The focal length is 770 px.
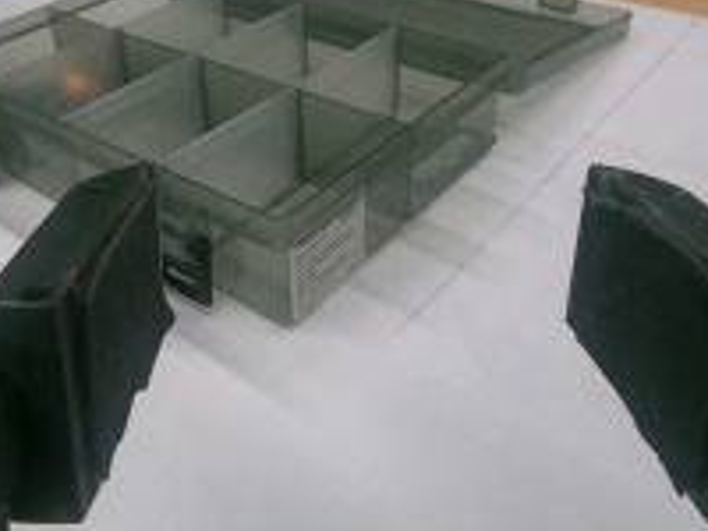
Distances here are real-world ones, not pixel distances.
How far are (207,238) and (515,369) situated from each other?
94 millimetres

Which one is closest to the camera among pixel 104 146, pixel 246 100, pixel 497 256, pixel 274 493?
pixel 274 493

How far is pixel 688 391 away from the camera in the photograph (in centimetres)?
8.4

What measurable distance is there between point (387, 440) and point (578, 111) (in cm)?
19.2

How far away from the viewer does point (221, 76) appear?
28.1cm

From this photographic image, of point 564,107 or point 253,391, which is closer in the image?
point 253,391

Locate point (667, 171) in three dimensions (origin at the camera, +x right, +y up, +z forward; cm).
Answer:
(11.8, 3.6, 29.6)

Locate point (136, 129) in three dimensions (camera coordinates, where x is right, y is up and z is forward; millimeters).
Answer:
(-80, 50, 273)

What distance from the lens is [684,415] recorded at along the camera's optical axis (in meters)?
0.09

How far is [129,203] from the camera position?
0.09 meters

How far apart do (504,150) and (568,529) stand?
0.540 feet

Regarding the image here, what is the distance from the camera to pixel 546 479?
192 mm

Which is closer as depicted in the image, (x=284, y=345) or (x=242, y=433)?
(x=242, y=433)

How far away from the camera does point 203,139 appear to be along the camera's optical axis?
23.4cm

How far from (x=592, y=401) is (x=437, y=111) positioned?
10.0 centimetres

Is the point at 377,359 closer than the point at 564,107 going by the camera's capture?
Yes

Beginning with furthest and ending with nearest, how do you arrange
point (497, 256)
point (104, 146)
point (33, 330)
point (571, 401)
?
point (497, 256) → point (104, 146) → point (571, 401) → point (33, 330)

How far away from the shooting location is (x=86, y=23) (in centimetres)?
31.5

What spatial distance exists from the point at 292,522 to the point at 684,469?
114 millimetres

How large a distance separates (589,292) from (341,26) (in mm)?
242

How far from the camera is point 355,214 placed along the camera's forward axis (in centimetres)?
22.9

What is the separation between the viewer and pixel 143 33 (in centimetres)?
31.9

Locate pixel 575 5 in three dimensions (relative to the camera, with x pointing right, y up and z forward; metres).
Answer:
(0.116, 0.138, 0.403)
